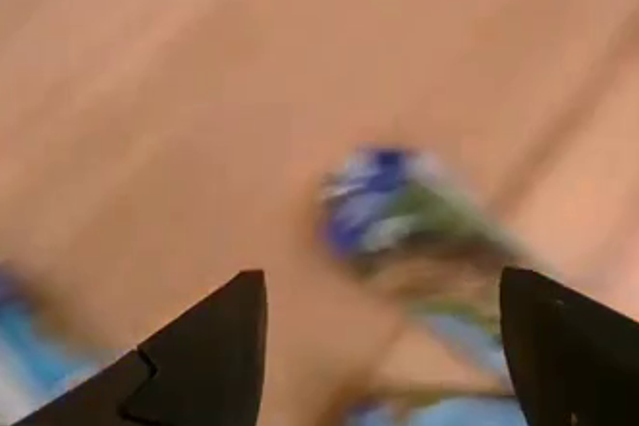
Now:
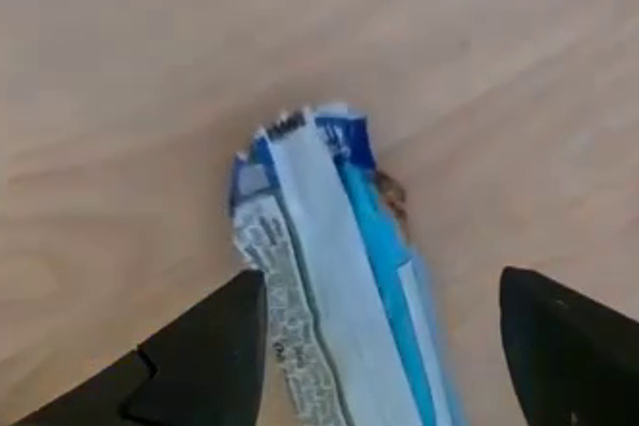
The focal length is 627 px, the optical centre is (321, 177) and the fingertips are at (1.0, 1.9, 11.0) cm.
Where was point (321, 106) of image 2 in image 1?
out of view
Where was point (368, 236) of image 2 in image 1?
[36, 368]
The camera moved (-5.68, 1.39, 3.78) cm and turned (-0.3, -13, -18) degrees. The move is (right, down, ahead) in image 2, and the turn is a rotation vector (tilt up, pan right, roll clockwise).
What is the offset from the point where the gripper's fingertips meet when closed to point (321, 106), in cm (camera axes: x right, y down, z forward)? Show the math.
Match in image 1: out of view, so can't triangulate
Depth ≈ 13.5 cm
Right of the camera = (x − centre x) × depth ÷ focal length = (321 − 321) × 13.5 ÷ 627 = 0.0 cm
Down from the camera = (y − centre y) × depth ÷ focal length = (106 − 177) × 13.5 ÷ 627 = -1.5 cm
Offset = (right, down, depth) − fingertips = (0.0, -1.5, 13.5) − (1.0, 1.9, 11.0) = (-1.0, -3.4, 2.5) cm
Would the fingertips close on that exact spot? no
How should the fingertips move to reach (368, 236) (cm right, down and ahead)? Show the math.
Match in image 1: (36, 368)
Lens distortion: small
With the camera's turn undone = (36, 368) rotated by (0.3, 13, 18) degrees = (153, 281)
Shift in x = 153 − 368 = -215 px
Pixels from centre = 153 − 321 = -168 px
Depth = (focal length × move right − pixels from centre × move ahead) ÷ shift = (627 × (-5.68) − (-168) × 3.78) ÷ (-215) = (-3561.36 − (-635.04)) ÷ (-215) = -2926.32 ÷ (-215) = 13.6 cm
Right of the camera = (x − centre x) × depth ÷ focal length = (368 − 321) × 13.6 ÷ 627 = 1.0 cm
Down from the camera = (y − centre y) × depth ÷ focal length = (236 − 177) × 13.6 ÷ 627 = 1.3 cm
Offset = (right, down, depth) − fingertips = (1.0, 1.3, 13.6) − (1.0, 1.9, 11.0) = (0.0, -0.6, 2.6) cm
Would the fingertips close on that exact spot? no
